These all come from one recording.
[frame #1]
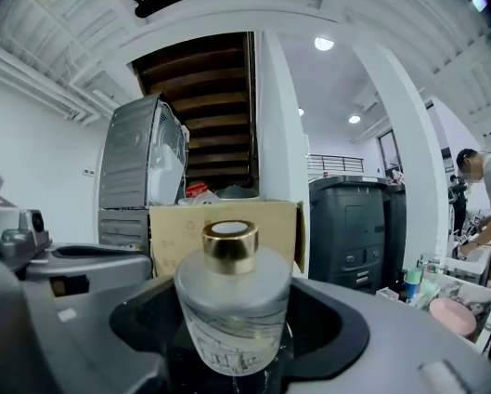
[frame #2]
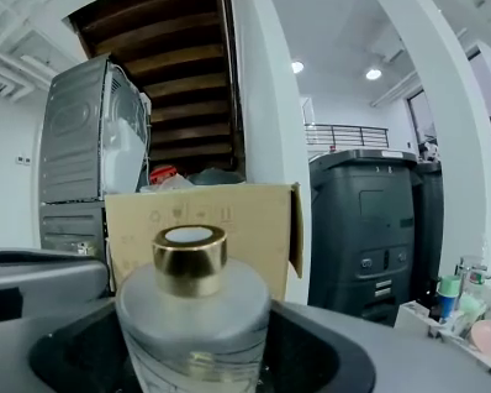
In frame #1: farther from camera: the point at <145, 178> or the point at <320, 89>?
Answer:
the point at <320, 89>
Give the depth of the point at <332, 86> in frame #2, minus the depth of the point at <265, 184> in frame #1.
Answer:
3559 millimeters
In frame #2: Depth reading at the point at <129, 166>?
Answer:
around 871 millimeters
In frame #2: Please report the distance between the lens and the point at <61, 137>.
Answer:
around 665 millimeters
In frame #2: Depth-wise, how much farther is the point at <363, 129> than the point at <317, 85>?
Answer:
around 948 millimeters
